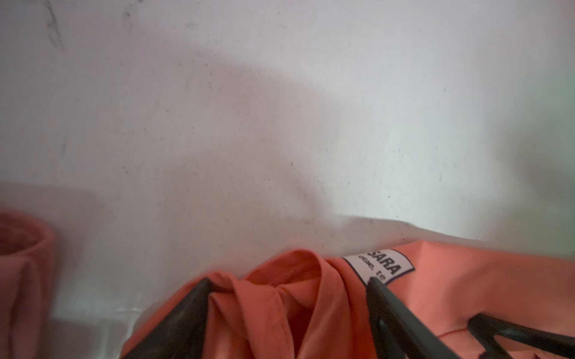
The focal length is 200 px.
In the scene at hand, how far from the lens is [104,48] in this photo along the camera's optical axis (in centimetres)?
8.2

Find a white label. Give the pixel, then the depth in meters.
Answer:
(382, 267), 0.113 meters

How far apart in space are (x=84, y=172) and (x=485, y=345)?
0.27 m

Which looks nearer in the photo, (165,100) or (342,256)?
(165,100)

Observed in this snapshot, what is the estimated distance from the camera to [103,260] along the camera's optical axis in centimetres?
8.5

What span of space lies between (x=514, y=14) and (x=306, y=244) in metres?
0.27

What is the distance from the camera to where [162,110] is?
0.09m

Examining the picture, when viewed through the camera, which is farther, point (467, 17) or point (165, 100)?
point (467, 17)

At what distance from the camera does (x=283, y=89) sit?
0.11 meters

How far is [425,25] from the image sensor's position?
14.3cm

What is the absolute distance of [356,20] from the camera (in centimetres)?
12.3

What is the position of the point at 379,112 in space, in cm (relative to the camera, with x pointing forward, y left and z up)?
(12.9, -5.8, 3.9)

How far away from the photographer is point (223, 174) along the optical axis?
0.324 feet

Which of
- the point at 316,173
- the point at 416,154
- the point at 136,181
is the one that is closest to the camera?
the point at 136,181

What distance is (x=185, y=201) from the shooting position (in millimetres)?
94

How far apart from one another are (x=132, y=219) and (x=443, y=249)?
189 mm

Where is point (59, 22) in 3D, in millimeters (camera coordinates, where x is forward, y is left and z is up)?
(78, 89, 56)

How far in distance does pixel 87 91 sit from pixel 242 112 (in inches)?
2.41
